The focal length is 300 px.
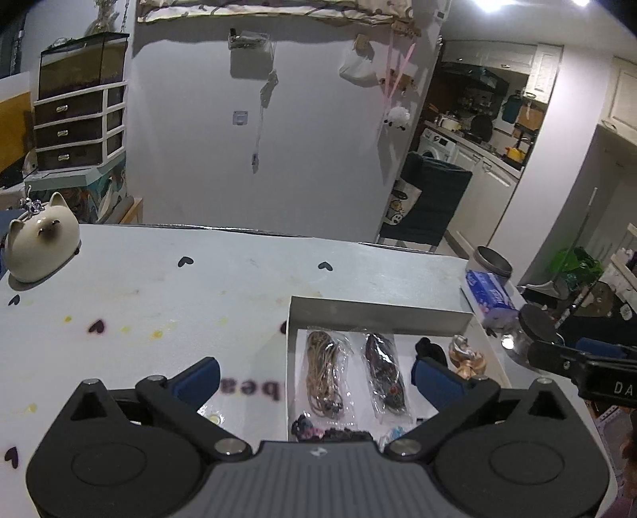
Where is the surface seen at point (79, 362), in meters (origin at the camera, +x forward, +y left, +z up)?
(0.294, 0.320, -0.096)

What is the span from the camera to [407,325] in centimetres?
46.2

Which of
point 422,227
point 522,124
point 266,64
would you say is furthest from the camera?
point 522,124

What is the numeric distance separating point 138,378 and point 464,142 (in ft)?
9.081

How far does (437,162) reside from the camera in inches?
48.45

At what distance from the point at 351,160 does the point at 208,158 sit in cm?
57.0

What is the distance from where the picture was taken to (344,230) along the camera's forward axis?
4.356 ft

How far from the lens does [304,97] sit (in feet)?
3.011

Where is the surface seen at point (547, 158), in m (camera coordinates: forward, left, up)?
(1.290, -1.430, 0.824)

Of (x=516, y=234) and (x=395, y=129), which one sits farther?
(x=516, y=234)

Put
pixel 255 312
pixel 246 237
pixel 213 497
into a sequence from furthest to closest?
pixel 246 237, pixel 255 312, pixel 213 497

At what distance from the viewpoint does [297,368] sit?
380 mm

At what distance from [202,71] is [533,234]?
1945 millimetres

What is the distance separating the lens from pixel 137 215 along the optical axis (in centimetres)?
106.6

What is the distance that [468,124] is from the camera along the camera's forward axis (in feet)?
8.062

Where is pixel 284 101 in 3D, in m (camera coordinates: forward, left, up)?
(0.918, 0.122, 0.694)

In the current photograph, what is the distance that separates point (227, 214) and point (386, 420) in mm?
1091

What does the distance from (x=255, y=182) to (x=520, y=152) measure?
183.7 cm

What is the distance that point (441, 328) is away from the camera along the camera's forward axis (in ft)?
1.557

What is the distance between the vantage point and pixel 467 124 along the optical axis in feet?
8.107

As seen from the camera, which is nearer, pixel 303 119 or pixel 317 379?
pixel 317 379

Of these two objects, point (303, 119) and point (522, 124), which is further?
point (522, 124)

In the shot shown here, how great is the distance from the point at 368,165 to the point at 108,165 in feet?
3.356
